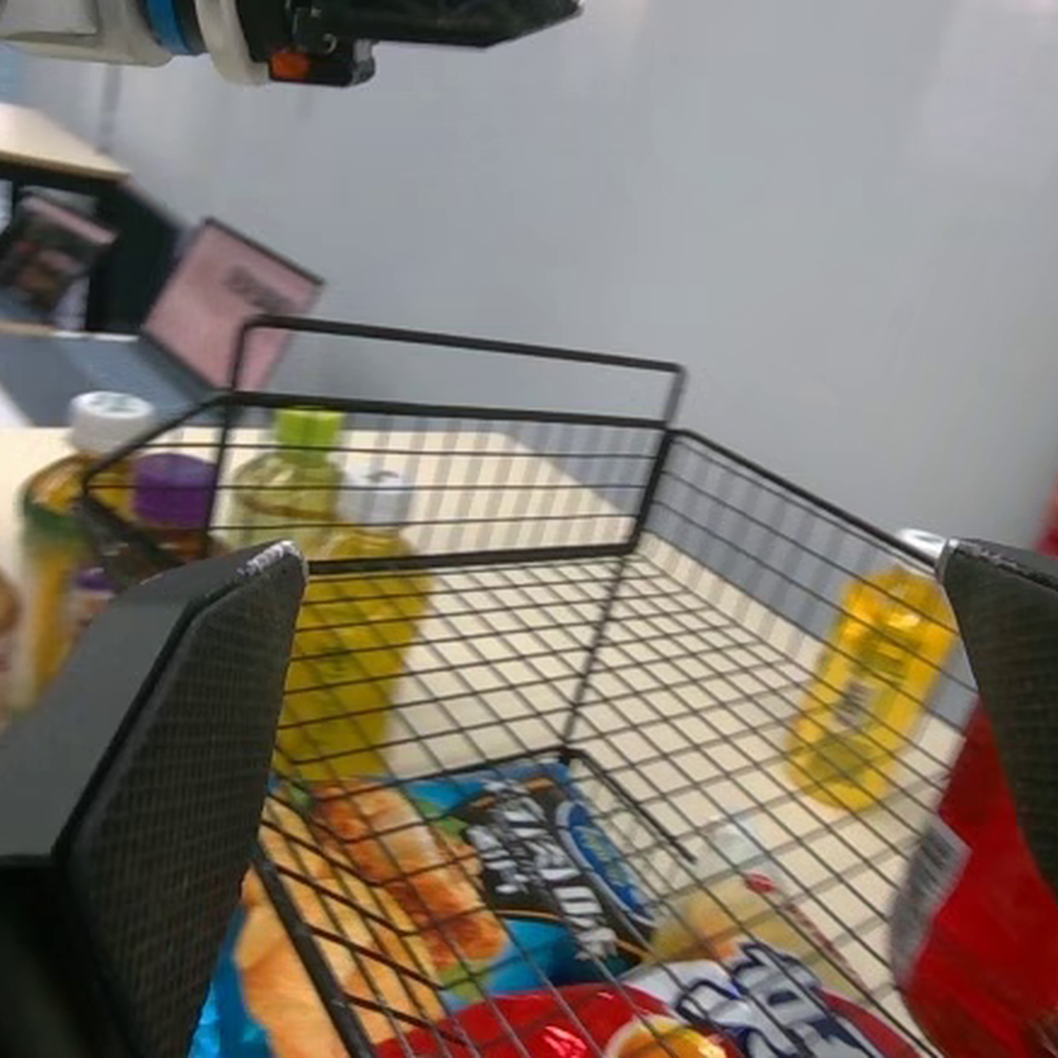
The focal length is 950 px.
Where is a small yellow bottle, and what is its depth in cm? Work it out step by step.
Pixel: (882, 658)
Edges: (819, 665), (921, 708)
Size in pixels = √((921 - 819)² + (708 - 665)²) = 111 px
True size ≈ 5.7 cm
Depth = focal length × true size / size in pixels = 950 × 5.7 / 111 = 48.8 cm
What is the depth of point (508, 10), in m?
0.289
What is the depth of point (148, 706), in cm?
6.6
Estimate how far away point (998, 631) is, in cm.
9.3
